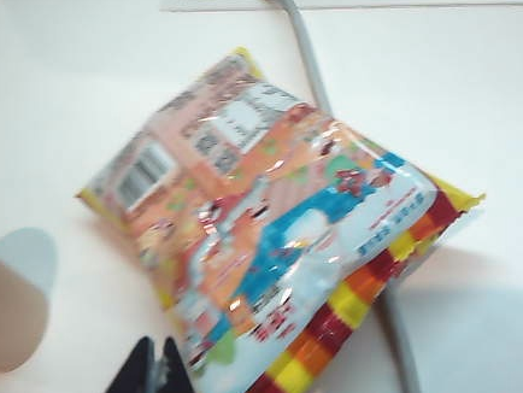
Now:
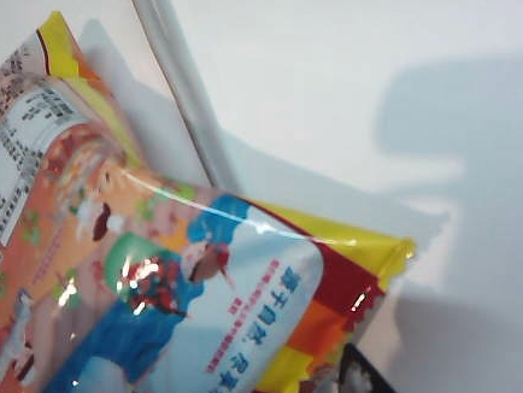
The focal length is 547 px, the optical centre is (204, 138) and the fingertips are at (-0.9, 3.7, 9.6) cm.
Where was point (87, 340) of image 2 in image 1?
[307, 200]
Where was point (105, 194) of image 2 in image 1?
[333, 134]
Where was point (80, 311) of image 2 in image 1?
[305, 186]
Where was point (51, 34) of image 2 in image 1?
[246, 57]
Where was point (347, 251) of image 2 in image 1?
[448, 193]
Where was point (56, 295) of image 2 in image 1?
[289, 178]
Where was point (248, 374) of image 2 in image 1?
[388, 237]
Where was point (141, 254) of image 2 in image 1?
[347, 166]
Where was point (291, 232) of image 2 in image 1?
[424, 177]
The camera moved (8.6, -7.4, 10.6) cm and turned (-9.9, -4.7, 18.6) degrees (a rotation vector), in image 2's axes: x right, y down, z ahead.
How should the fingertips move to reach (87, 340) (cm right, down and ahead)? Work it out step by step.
Match in image 1: (307, 200)
Lens distortion: small
Without the rotation = (307, 200) rotated by (9.9, 4.7, -18.6) degrees = (353, 63)
Disparity in y = 63 − 340 = -277 px
Pixels from centre = 63 − 138 = -75 px
Depth = (focal length × move down − pixels from centre × move ahead) ÷ disparity = (547 × (-7.4) − (-75) × 10.6) ÷ (-277) = (-4047.8 − (-795)) ÷ (-277) = -3252.8 ÷ (-277) = 11.7 cm
Right of the camera = (x − centre x) × depth ÷ focal length = (87 − 204) × 11.7 ÷ 547 = -2.5 cm
Down from the camera = (y − centre y) × depth ÷ focal length = (340 − 138) × 11.7 ÷ 547 = 4.3 cm
From the fingertips = (right, down, depth) − fingertips = (-2.5, 4.3, 11.7) − (-0.9, 3.7, 9.6) = (-1.6, 0.6, 2.1) cm
Between the fingers? no
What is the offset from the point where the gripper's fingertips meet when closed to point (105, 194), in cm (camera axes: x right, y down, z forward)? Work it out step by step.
Match in image 1: (333, 134)
Lens distortion: small
Without the rotation = (333, 134) rotated by (9.9, 4.7, -18.6) degrees = (360, -12)
Disparity in x = 360 − 105 = 255 px
Pixels from centre = 360 − 204 = 156 px
Depth = (focal length × move right − pixels from centre × move ahead) ÷ disparity = (547 × 8.6 − 156 × 10.6) ÷ 255 = (4704.2 − 1653.6) ÷ 255 = 3050.6 ÷ 255 = 12.0 cm
Right of the camera = (x − centre x) × depth ÷ focal length = (105 − 204) × 12.0 ÷ 547 = -2.2 cm
Down from the camera = (y − centre y) × depth ÷ focal length = (194 − 138) × 12.0 ÷ 547 = 1.2 cm
From the fingertips = (right, down, depth) − fingertips = (-2.2, 1.2, 12.0) − (-0.9, 3.7, 9.6) = (-1.3, -2.5, 2.4) cm
Between the fingers? no
